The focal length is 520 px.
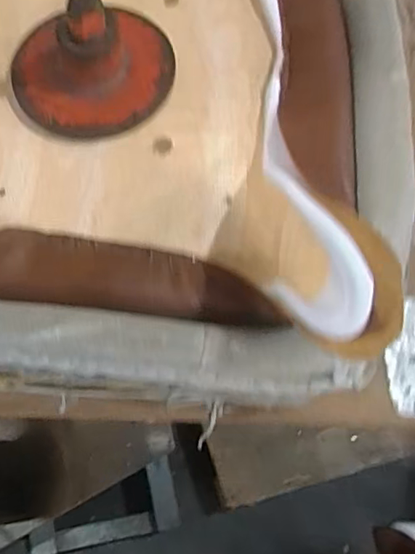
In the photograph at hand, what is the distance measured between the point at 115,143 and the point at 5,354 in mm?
204

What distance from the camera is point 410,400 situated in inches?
17.27

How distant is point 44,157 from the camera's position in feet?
1.453

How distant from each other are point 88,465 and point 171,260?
81.5cm

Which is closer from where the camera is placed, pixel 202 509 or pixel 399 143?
pixel 399 143

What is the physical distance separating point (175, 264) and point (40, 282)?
11.1cm

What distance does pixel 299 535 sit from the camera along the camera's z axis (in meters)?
1.232

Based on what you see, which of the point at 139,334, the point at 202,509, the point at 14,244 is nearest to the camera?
the point at 139,334

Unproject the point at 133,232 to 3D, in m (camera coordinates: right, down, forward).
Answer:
(-0.064, -0.035, 0.425)

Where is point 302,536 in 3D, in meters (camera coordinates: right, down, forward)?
(0.215, 0.615, 1.226)

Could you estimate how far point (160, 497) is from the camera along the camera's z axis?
1223mm

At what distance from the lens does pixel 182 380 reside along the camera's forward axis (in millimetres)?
406

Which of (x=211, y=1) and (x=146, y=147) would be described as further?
(x=211, y=1)

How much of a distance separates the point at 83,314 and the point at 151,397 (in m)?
0.093

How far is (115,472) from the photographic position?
3.674 ft

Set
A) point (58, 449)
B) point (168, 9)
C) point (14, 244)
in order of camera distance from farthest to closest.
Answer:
1. point (58, 449)
2. point (168, 9)
3. point (14, 244)

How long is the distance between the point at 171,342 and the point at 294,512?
1.110m

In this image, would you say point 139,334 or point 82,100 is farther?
point 82,100

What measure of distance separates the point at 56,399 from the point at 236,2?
40.2 cm

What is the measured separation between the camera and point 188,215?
1.429 feet

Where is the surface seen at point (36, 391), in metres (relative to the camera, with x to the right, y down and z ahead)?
(-0.142, 0.095, 0.403)

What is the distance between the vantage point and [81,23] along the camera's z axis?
41.4cm

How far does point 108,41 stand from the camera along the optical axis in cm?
43.2
